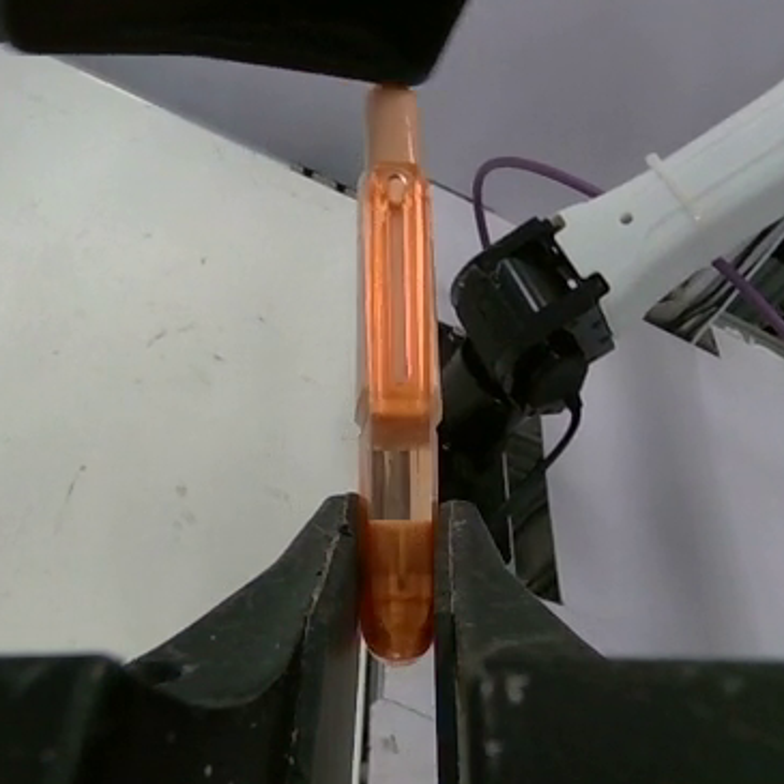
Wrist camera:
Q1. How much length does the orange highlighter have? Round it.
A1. roughly 4 inches

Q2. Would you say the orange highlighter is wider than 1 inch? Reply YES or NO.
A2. NO

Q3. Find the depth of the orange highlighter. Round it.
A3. roughly 5 inches

